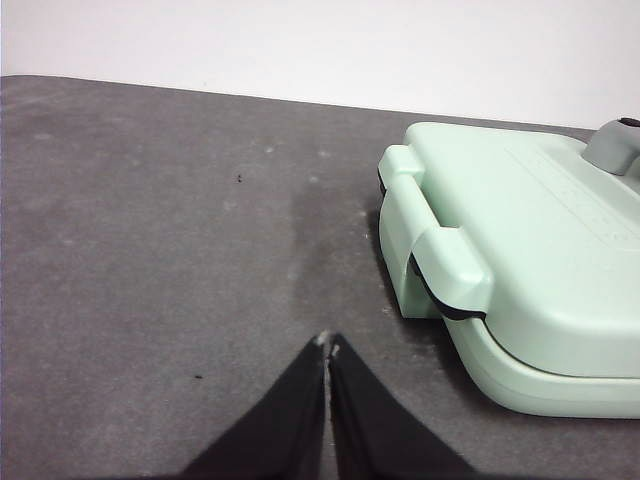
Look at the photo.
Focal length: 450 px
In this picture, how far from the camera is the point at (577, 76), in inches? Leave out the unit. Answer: 27.7
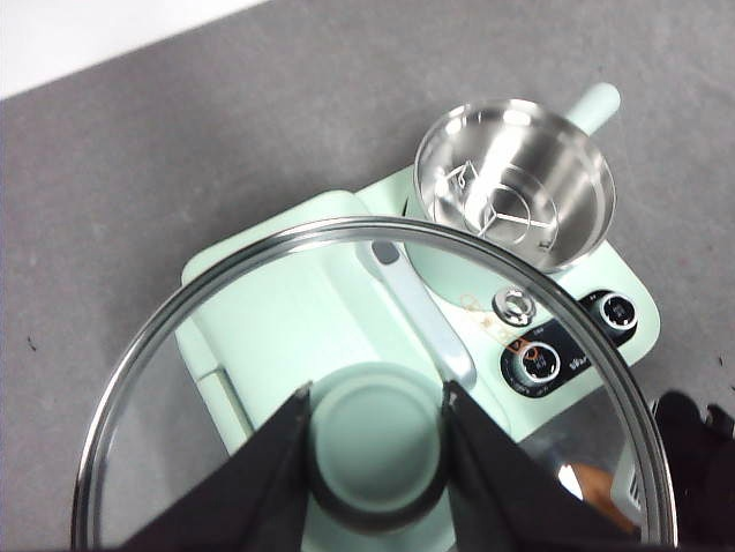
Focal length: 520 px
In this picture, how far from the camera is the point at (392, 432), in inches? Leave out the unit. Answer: 4.2
